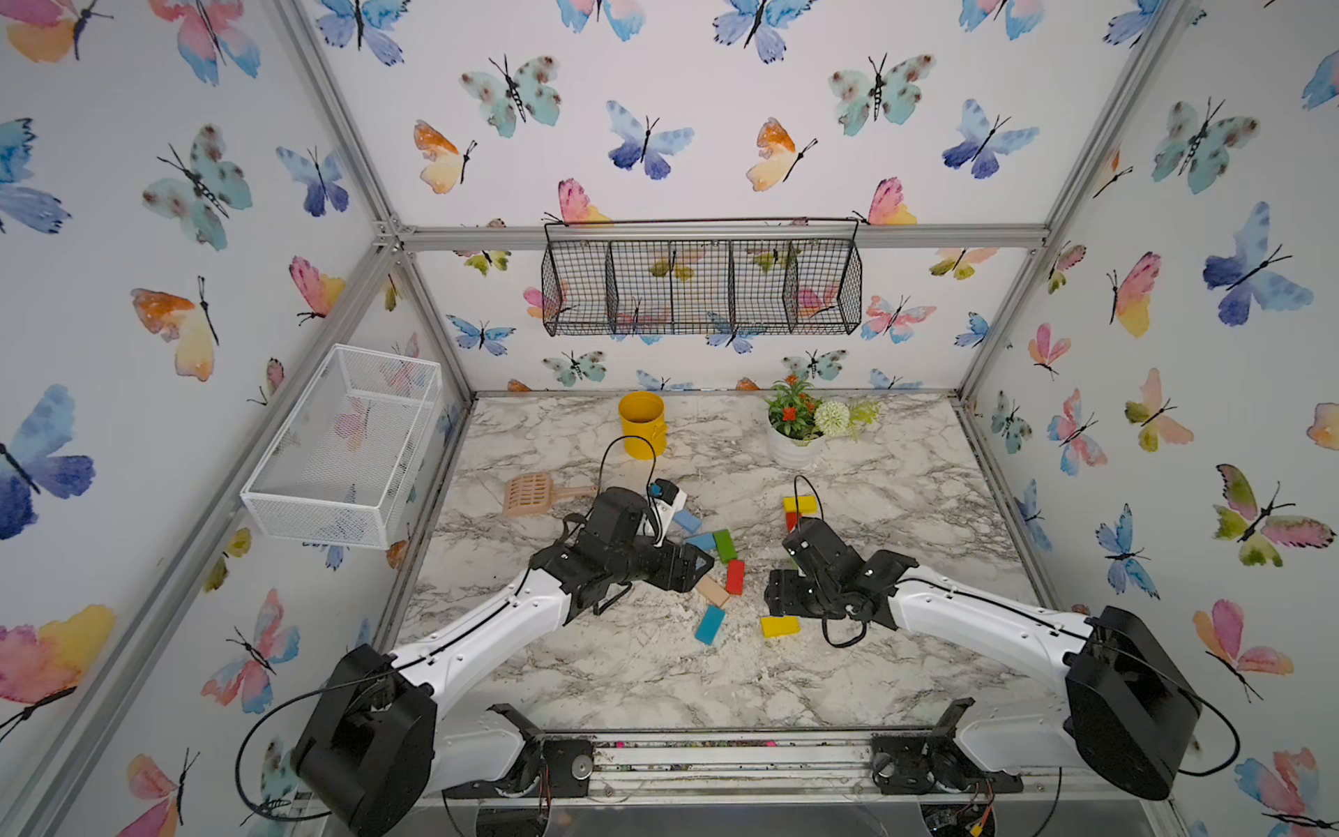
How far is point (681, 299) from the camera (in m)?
1.031
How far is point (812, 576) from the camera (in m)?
0.684
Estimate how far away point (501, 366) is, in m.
1.213
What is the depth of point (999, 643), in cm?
49.8
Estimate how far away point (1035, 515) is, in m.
1.034
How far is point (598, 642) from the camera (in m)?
0.873
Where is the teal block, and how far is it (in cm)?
(709, 626), 89.0 cm
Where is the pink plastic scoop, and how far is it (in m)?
(526, 494), 1.037 m
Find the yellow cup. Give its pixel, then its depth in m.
(644, 419), 1.057 m
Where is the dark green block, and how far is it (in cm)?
(726, 552), 97.6 cm
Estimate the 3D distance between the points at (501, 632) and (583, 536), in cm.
16.7
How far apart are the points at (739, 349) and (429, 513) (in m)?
0.748
